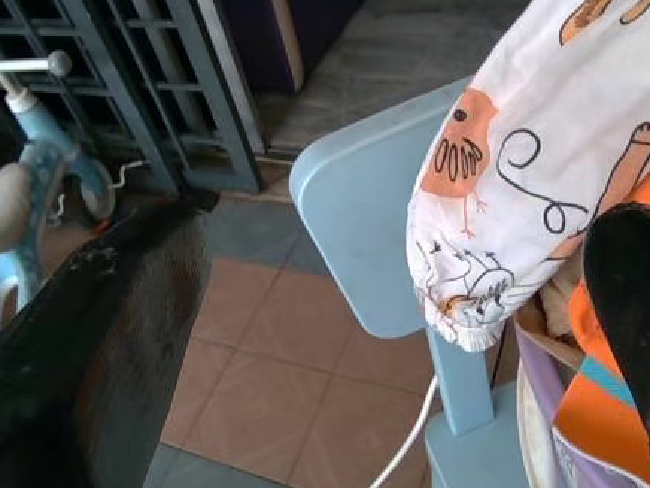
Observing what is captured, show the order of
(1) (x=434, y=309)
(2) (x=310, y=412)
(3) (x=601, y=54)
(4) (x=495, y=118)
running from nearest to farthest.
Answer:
1. (3) (x=601, y=54)
2. (4) (x=495, y=118)
3. (1) (x=434, y=309)
4. (2) (x=310, y=412)

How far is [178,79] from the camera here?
1.129 metres

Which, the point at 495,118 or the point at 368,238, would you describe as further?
the point at 368,238

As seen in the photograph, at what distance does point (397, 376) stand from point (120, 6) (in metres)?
0.784

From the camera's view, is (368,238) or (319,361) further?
(319,361)

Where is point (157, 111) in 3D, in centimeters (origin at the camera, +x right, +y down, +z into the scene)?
(-33.3, -26.6, 121.5)

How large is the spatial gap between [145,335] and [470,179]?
258 mm

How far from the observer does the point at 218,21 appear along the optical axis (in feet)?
3.742

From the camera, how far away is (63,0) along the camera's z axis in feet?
3.368

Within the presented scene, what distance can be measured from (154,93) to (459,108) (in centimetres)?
94.1

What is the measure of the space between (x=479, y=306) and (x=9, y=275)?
0.956 meters

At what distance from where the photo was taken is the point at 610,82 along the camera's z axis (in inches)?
9.51

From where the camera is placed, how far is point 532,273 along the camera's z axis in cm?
27.1

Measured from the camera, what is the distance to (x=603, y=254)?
3.76 inches

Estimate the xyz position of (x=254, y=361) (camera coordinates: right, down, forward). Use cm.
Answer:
(-11.6, 19.5, 103.6)

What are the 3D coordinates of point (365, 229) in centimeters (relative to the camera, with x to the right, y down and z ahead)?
(2.8, -1.1, 41.4)

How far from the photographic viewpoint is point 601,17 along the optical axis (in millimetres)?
258

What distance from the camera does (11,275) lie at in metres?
1.050

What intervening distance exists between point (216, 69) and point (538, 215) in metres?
0.911

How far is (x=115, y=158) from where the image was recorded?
1294 millimetres

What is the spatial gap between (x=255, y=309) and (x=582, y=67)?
2.943ft

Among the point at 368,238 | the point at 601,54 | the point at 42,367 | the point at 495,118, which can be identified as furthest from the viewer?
the point at 368,238

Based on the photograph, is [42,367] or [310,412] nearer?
[42,367]
